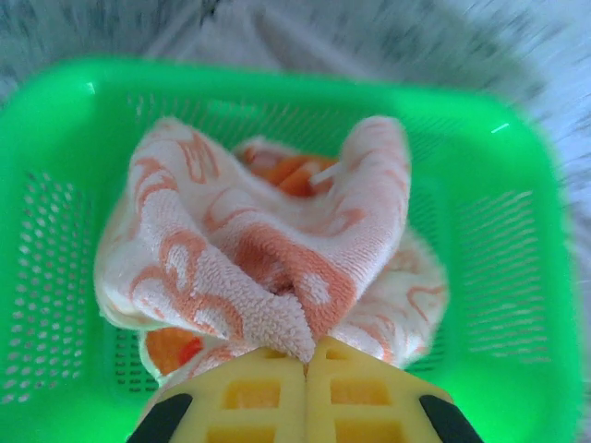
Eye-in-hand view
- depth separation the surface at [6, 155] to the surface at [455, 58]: 126 millimetres.
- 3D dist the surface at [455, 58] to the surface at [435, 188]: 116 millimetres.
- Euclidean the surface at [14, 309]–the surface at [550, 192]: 355 millimetres.
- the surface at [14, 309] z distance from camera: 195 millimetres.
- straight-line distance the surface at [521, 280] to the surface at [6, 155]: 349 millimetres.
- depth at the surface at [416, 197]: 342 millimetres.
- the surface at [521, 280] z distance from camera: 277 millimetres.
